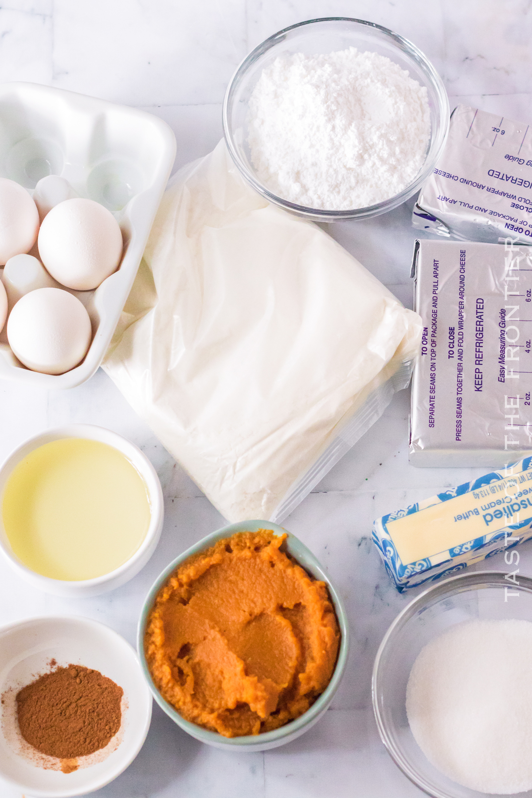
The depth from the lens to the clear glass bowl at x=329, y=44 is 51.5 cm.
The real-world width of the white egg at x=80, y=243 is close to 4.5 cm.
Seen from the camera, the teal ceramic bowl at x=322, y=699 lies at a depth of 41.4 cm.
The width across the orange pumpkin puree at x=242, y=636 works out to 9.8 cm.
